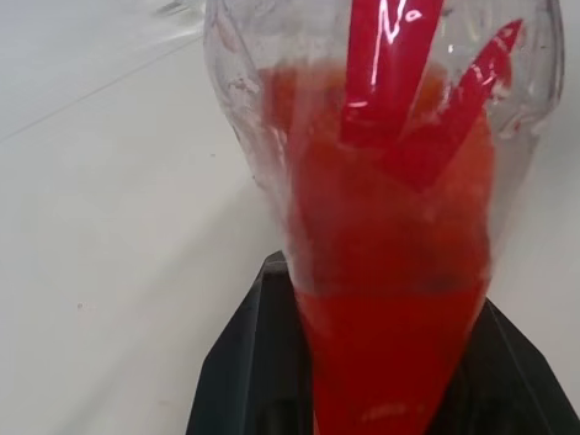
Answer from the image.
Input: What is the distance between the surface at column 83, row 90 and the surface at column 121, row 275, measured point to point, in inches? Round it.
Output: 6 in.
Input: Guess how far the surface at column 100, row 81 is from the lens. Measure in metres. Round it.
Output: 0.31 m.
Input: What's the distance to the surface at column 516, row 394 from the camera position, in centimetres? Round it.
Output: 6 cm.
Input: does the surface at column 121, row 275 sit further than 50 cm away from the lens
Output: No.
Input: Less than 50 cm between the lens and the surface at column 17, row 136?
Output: Yes.
